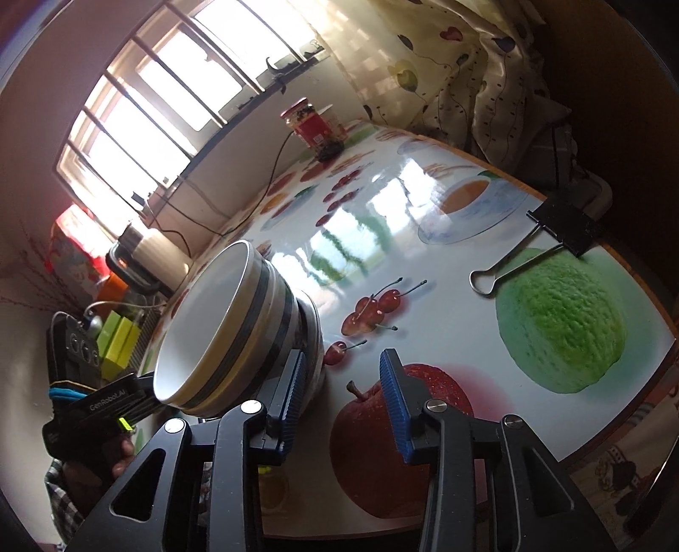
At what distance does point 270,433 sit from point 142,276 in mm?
676

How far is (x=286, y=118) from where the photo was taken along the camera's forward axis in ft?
1.360

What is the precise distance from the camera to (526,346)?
0.101 metres

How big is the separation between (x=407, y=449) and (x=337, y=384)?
0.325 ft

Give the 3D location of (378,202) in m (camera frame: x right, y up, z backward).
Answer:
(0.042, 0.091, -0.263)

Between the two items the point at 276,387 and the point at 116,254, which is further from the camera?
the point at 116,254

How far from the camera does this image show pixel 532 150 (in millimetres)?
396

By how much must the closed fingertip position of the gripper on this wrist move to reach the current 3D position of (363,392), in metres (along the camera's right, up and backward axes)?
(0.013, -0.025, -0.017)

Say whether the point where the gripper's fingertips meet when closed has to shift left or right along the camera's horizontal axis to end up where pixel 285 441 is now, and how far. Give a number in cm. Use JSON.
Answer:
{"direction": "left", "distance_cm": 1.7}

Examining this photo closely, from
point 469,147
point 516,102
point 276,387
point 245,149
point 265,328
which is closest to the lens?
point 276,387

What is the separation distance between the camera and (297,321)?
0.442 feet

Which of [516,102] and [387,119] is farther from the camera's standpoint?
[387,119]

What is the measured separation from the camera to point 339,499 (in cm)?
10.9

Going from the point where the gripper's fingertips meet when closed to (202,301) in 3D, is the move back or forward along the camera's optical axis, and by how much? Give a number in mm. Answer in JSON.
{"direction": "forward", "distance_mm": 43}

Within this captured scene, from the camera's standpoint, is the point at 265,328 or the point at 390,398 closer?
the point at 390,398

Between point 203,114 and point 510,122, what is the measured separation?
2.658 feet

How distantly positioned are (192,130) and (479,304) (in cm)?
88.0

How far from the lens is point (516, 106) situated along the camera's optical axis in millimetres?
311

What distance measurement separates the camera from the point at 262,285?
0.119 metres

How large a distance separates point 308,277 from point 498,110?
462 mm

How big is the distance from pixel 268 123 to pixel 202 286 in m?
0.617

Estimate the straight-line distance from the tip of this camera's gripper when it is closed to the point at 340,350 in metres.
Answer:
0.049

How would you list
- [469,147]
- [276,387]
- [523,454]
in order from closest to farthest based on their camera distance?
1. [523,454]
2. [276,387]
3. [469,147]

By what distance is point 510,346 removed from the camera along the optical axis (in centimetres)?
10.7

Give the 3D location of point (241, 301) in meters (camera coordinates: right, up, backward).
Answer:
(-0.042, -0.006, -0.108)

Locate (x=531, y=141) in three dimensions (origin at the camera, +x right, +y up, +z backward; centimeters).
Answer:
(42.6, 32.5, -39.0)

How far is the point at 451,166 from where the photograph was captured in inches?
8.70
